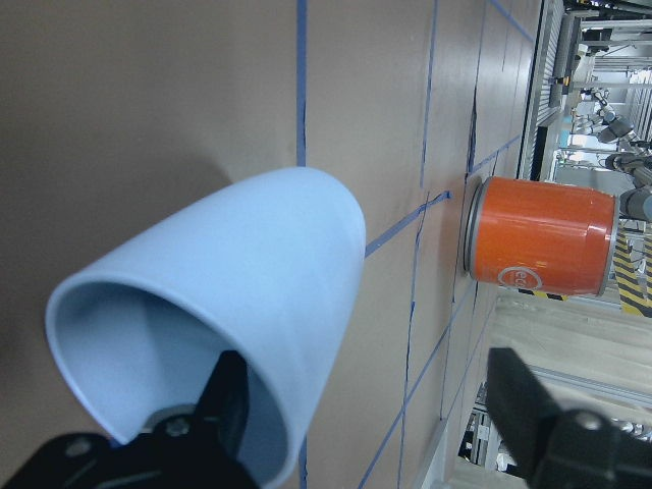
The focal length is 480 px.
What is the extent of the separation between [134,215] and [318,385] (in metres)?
0.086

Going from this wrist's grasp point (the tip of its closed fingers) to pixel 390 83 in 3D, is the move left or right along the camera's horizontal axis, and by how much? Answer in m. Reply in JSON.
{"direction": "right", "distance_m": 0.031}

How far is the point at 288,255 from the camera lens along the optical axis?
0.152 m

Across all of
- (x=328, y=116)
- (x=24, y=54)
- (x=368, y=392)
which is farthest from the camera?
(x=368, y=392)

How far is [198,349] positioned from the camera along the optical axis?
0.178 m

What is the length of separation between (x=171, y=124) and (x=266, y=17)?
7.6 centimetres

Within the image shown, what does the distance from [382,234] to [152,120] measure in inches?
10.47

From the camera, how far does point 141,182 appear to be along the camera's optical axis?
6.53 inches

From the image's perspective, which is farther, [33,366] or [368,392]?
[368,392]

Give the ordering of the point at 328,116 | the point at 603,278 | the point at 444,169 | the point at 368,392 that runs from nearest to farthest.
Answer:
the point at 328,116, the point at 368,392, the point at 444,169, the point at 603,278

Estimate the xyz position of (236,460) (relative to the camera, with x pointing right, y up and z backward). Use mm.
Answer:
(-21, -47, -103)

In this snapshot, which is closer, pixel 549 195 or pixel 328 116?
pixel 328 116

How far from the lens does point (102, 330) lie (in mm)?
157

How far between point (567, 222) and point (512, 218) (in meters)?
0.075

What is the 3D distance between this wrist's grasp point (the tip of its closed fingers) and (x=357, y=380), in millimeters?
260

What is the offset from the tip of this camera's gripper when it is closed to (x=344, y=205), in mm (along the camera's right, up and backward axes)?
(-7, 54, -39)

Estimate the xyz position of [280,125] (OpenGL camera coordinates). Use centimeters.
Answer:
(-2.7, 5.9, -23.9)

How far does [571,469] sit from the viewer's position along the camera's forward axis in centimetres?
8.9

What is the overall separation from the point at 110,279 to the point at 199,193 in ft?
0.235

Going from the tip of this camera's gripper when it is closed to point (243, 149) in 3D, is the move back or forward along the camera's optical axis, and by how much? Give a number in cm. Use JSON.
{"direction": "forward", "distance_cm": 5.6}

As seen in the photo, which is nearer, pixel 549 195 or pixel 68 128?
pixel 68 128

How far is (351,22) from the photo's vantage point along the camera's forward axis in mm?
289

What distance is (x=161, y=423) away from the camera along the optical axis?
10.2cm

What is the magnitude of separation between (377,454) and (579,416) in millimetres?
435

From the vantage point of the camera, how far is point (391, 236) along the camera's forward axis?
42.9 centimetres

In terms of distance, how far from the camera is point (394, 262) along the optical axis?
45.3 centimetres

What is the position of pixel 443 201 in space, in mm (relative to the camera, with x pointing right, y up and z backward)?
(137, 52, -599)
